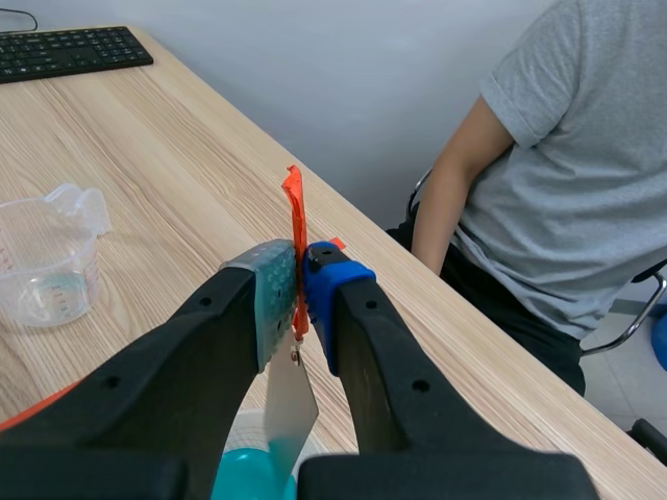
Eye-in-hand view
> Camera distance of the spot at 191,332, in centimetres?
7.5 centimetres
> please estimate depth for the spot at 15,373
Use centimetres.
33.4 centimetres
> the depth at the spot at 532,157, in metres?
0.627 metres
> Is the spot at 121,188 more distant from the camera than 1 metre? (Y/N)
N
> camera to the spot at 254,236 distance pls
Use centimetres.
49.0 centimetres
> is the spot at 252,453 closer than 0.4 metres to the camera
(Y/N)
Y
